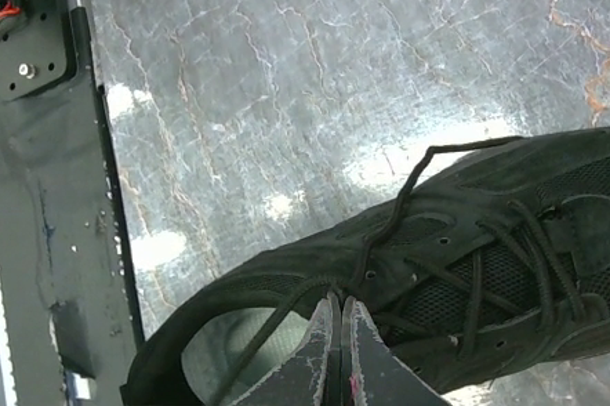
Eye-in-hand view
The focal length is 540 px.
1. If the gripper moved a little to the left in this view, would it get closer to the black base rail at (29,158)?
yes
2. If the image centre were the origin and the x-axis pointed right, would the black base rail at (29,158)'s x value be negative or positive?
negative
